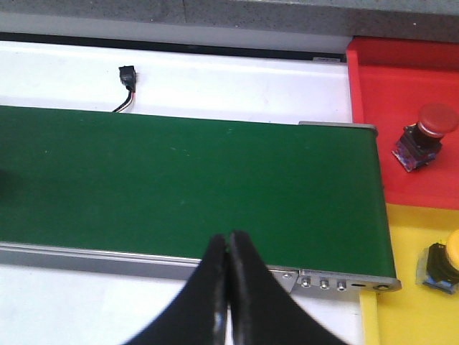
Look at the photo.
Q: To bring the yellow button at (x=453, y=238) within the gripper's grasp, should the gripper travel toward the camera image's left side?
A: No
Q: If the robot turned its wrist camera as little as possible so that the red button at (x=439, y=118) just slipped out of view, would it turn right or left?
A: Left
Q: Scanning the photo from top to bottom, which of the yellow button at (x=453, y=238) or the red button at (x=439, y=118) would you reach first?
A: The red button
